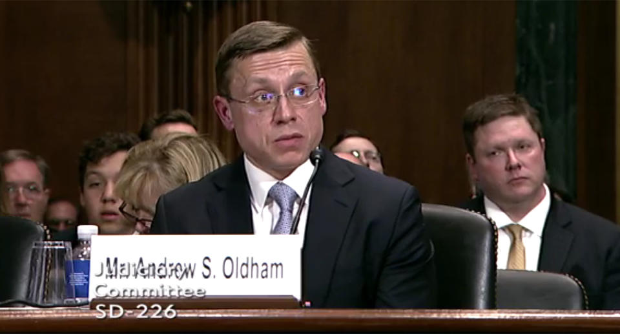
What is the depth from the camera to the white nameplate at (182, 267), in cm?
436.7
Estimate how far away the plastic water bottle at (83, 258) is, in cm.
550.8
